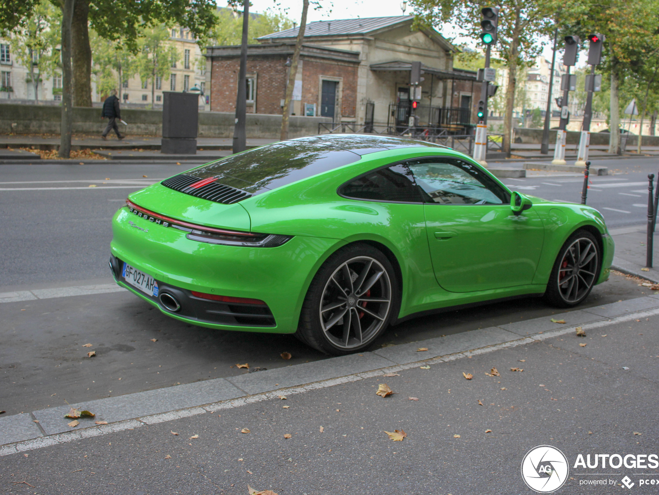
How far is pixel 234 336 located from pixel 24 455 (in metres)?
1.93

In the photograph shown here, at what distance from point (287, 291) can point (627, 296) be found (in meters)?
4.25

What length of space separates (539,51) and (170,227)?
35.6m

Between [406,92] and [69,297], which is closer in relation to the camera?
[69,297]

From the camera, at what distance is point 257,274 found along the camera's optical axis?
3.79 meters

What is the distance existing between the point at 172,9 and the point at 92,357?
2432 cm

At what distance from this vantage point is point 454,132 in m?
43.0

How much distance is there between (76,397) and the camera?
3492mm

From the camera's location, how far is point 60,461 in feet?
9.25

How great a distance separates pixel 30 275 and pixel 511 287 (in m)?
4.34

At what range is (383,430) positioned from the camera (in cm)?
332

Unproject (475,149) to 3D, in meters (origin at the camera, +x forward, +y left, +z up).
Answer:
(21.87, -5.00, 3.33)

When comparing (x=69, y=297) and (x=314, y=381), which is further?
(x=69, y=297)

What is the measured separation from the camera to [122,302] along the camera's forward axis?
5205 millimetres

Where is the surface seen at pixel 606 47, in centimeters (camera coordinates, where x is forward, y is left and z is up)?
(3625, -1565, 1128)

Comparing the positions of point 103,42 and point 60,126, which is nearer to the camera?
point 60,126

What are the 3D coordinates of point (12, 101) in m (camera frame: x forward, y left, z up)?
(58.55, 29.14, 13.36)

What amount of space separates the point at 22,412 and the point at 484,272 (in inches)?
131

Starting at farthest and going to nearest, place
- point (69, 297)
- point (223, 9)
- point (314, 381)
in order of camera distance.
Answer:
point (223, 9)
point (69, 297)
point (314, 381)

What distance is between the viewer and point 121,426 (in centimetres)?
318

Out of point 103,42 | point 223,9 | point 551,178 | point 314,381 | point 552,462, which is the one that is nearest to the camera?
point 552,462

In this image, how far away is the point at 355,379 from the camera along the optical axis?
155 inches

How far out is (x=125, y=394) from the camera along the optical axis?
3.56 metres
